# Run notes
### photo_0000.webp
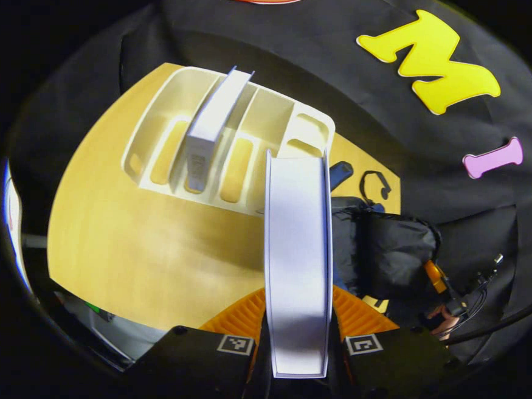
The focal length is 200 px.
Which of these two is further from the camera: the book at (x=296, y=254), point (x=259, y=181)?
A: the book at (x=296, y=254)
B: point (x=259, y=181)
B
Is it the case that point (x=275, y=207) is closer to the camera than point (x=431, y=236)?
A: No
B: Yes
B
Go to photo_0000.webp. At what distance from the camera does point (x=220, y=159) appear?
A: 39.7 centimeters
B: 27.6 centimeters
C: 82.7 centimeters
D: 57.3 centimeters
A
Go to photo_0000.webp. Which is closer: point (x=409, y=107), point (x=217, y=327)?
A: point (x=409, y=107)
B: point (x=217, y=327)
B
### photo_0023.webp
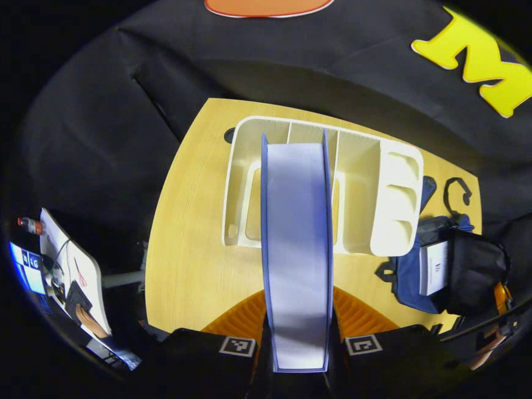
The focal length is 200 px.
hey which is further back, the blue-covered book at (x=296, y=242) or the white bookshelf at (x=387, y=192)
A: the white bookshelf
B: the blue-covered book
A
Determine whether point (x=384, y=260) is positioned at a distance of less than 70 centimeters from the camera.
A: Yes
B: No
A
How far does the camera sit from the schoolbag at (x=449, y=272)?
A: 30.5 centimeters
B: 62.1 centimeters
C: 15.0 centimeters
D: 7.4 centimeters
A
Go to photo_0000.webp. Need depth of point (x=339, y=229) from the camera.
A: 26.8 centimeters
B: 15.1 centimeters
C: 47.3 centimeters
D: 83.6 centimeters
C
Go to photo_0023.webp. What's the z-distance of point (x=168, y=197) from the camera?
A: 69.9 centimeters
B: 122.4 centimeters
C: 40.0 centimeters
C
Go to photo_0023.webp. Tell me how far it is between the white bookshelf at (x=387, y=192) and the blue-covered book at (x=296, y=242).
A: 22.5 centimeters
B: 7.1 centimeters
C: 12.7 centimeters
A
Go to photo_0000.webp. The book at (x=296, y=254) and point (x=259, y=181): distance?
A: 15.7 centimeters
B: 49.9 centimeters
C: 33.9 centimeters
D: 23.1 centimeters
C
